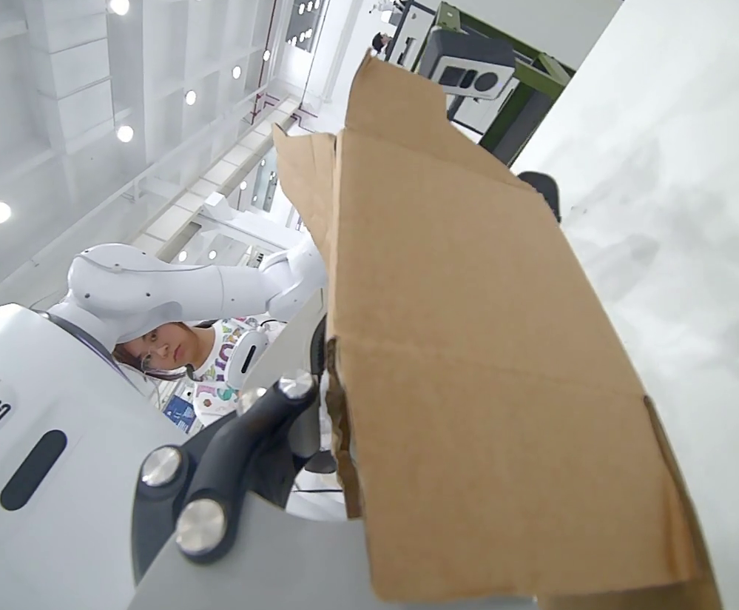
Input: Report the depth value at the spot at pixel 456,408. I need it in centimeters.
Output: The distance between the lens and the spot at pixel 456,408 is 7.4 centimetres.
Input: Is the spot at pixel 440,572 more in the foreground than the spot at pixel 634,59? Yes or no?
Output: yes
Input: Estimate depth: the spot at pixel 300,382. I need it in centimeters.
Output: The spot at pixel 300,382 has a depth from the camera of 8.4 centimetres.
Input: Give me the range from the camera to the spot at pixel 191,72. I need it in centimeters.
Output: The depth of the spot at pixel 191,72 is 432.2 centimetres.
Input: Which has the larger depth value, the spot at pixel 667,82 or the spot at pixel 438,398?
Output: Checking the spot at pixel 667,82 against the spot at pixel 438,398, the farther from the camera turns out to be the spot at pixel 667,82.
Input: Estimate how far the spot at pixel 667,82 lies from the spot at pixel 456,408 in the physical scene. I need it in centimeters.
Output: The distance from the spot at pixel 456,408 to the spot at pixel 667,82 is 37.5 centimetres.
